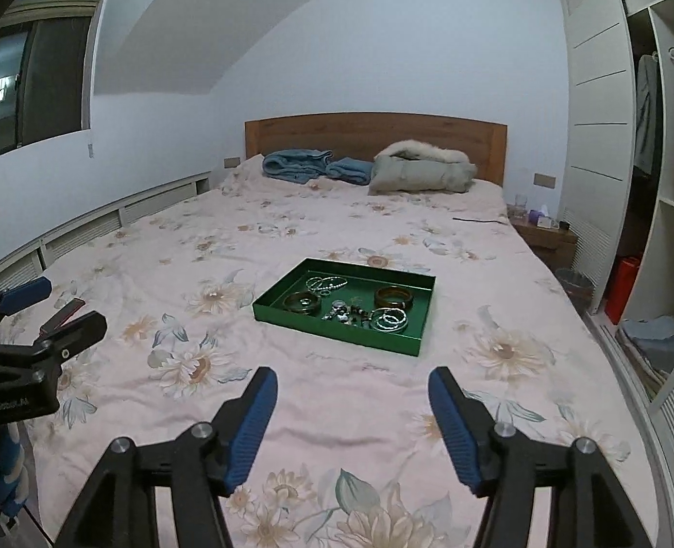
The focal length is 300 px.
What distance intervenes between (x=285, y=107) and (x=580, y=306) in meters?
2.301

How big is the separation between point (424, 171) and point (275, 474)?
4.729 feet

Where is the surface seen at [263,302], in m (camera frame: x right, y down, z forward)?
(-0.139, 0.053, 0.550)

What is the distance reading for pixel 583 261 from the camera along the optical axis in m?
1.280

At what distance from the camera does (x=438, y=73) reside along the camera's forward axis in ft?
5.056

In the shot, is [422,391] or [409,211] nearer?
[422,391]

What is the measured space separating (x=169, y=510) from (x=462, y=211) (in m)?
1.417

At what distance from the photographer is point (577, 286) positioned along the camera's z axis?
3.822ft

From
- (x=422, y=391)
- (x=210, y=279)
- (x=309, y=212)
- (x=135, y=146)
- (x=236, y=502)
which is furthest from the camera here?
(x=135, y=146)

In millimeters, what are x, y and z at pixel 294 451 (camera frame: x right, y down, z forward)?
(-51, 199, 293)

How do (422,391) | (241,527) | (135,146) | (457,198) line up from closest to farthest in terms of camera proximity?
(241,527) → (422,391) → (457,198) → (135,146)

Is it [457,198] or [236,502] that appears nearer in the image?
[236,502]

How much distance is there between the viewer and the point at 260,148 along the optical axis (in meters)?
2.098

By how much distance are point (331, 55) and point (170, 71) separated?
115.5 cm

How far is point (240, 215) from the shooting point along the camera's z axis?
1226mm

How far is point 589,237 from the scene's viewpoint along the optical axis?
1.229 m

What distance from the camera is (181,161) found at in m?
2.038

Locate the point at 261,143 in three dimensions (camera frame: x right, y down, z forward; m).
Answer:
(-0.587, -1.000, 2.083)

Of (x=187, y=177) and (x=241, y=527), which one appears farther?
(x=187, y=177)

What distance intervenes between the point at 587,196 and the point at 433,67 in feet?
4.107

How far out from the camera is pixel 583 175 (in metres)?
1.275

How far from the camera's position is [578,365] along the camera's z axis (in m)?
0.357

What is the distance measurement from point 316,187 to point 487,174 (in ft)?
3.557
